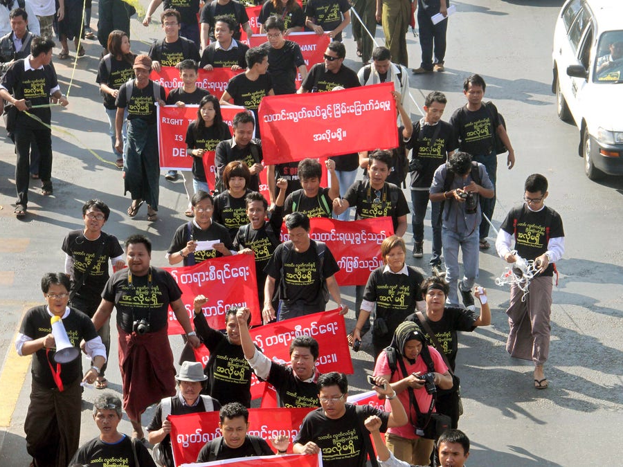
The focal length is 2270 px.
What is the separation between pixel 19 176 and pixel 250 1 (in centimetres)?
959

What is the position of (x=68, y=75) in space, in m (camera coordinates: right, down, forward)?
(-3.96, -2.58, 37.00)

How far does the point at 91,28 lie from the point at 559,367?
2214 cm

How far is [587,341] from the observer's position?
70.8ft

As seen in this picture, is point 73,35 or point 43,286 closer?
point 43,286

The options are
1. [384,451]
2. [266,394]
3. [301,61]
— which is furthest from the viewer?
[301,61]

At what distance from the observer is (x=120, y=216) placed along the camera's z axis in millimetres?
27029

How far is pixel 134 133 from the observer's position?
26.2 meters

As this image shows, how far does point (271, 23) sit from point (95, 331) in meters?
11.5

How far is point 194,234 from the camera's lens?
20.1 metres

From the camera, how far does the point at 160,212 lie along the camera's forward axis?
2741cm

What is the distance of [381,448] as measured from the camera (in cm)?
1480

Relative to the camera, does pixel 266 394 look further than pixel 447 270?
No

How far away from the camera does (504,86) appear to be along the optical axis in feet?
119

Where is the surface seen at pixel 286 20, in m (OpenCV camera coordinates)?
(-0.36, -3.01, 32.15)

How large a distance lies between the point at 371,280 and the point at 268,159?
14.2 feet

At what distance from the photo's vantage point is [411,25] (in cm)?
3763

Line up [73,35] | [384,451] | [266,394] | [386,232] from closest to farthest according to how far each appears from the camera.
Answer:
[384,451] < [266,394] < [386,232] < [73,35]

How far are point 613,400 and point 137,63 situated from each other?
327 inches

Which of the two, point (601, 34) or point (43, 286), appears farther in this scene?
point (601, 34)

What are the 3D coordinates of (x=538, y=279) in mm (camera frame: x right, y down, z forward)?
(1974, 404, 19847)

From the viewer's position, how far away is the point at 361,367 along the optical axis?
20807mm

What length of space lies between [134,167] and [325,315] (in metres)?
8.34
